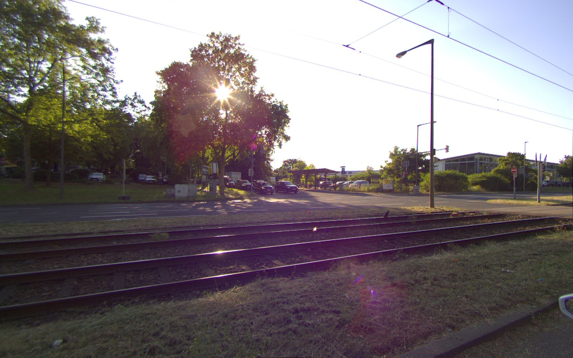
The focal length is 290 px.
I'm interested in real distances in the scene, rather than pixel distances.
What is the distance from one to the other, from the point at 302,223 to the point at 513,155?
72.6m

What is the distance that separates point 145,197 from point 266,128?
20160 mm

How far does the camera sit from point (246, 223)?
992 centimetres

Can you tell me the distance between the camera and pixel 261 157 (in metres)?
76.4

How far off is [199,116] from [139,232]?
102 ft

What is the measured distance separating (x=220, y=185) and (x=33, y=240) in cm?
3564

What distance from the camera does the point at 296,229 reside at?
9.14 metres

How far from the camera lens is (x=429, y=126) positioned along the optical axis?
17.9 m

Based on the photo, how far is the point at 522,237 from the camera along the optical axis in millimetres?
7522

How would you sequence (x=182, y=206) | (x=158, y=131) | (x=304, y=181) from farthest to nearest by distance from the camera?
1. (x=304, y=181)
2. (x=158, y=131)
3. (x=182, y=206)

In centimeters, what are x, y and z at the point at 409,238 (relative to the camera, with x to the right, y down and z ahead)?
(334, 153, 813)

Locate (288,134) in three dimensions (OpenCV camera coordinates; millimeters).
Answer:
(-90, -7515, 48734)

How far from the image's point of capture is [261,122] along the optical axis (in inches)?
1412

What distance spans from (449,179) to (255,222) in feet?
163

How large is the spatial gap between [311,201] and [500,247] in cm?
1700

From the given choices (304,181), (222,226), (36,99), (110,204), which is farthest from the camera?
(304,181)

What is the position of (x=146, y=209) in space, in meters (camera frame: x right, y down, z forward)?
(-7.42, 1.44, 15.35)

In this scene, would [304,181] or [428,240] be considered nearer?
[428,240]

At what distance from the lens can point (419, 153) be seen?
44963 millimetres

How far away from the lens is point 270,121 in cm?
3996

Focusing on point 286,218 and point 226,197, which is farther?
point 226,197

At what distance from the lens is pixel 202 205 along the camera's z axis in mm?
18678
